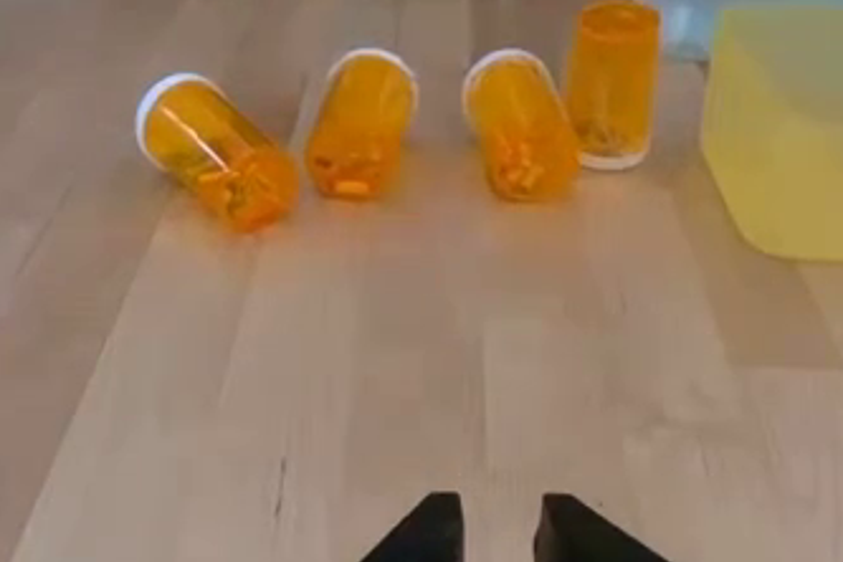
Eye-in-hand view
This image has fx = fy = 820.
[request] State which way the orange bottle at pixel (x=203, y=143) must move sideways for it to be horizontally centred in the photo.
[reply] right
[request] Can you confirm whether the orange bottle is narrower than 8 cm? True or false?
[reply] True
